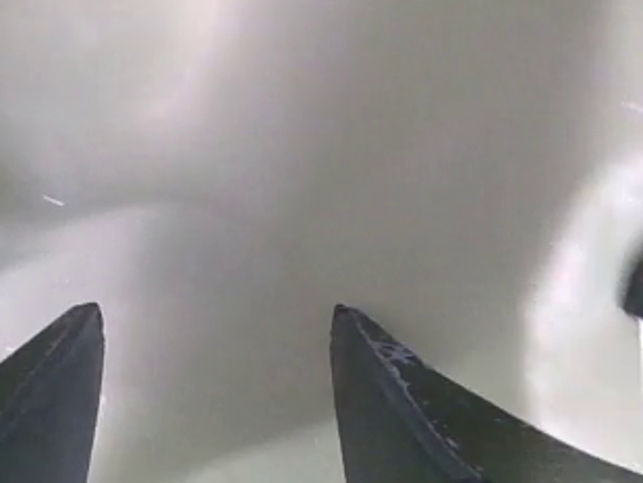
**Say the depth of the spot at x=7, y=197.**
About 14.7 centimeters.

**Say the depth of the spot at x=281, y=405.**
About 21.5 centimeters.

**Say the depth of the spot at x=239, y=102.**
About 16.7 centimeters.

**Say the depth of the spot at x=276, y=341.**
About 20.4 centimeters.

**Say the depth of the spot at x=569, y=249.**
About 25.2 centimeters.

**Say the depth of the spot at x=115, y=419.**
About 18.6 centimeters.

